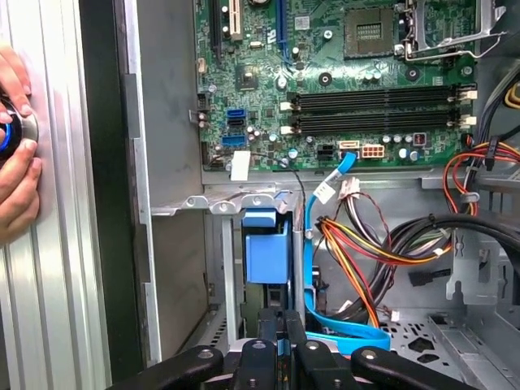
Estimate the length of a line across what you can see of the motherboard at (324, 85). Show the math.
Actual span ~ 24.2 cm
Opposite edges: (197, 85), (474, 85)
Apparent span = 474 - 197 = 277 px
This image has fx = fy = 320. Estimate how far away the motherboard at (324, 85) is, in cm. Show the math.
Depth = focal length * actual span / apparent span = 320 * 24.2 / 277 = 28.0 cm
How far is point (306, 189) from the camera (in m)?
0.314
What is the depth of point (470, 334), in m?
0.283
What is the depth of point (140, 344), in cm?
17.0
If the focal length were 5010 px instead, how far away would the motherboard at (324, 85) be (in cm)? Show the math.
Depth = focal length * actual span / apparent span = 5010 * 24.2 / 277 = 437.7 cm
